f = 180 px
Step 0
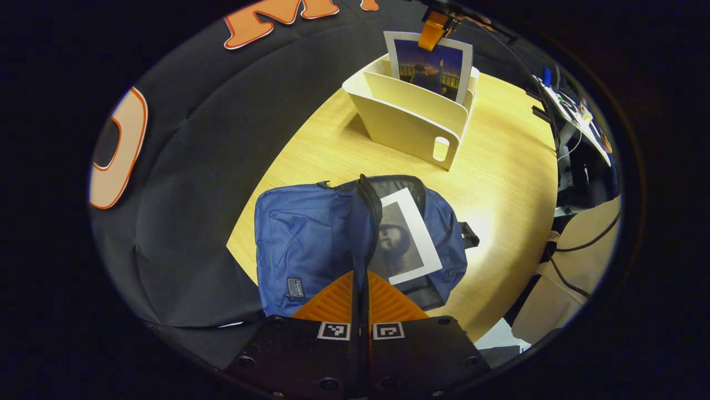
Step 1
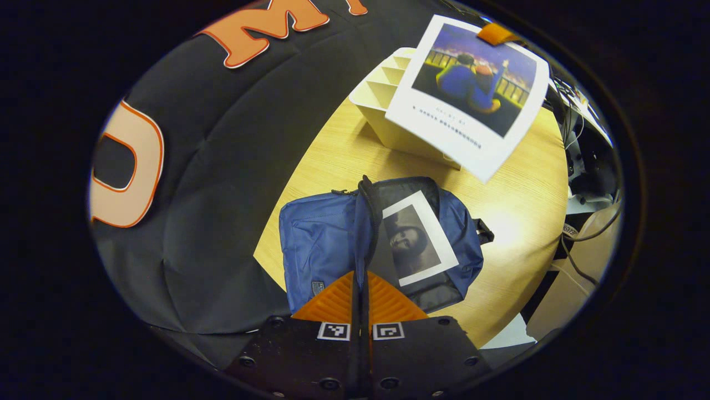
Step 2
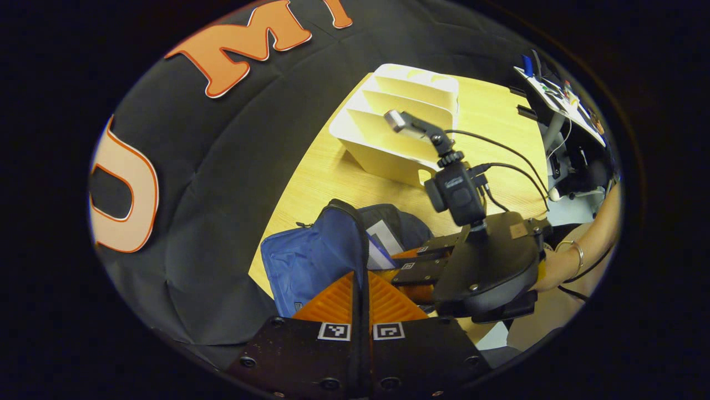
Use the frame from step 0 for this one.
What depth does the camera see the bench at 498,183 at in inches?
That's 11.7 inches.
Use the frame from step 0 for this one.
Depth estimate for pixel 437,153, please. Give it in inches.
14.0 inches or so.
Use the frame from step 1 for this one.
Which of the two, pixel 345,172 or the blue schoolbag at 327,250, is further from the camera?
Pixel 345,172 sits farther back.
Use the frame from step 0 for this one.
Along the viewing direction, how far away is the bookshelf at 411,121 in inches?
10.3 inches from the camera.
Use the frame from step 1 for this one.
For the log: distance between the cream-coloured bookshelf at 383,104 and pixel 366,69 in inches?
~12.7 inches
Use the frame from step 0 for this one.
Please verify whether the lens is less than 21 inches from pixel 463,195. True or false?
True.
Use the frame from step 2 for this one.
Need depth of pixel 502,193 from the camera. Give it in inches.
It's roughly 12.7 inches from the lens.
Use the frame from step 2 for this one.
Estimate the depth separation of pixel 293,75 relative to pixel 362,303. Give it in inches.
It's 10.9 inches farther away.
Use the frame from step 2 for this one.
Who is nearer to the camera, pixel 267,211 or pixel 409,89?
I'd say pixel 409,89.
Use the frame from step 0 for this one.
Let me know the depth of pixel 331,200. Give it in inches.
About 13.2 inches from the camera.
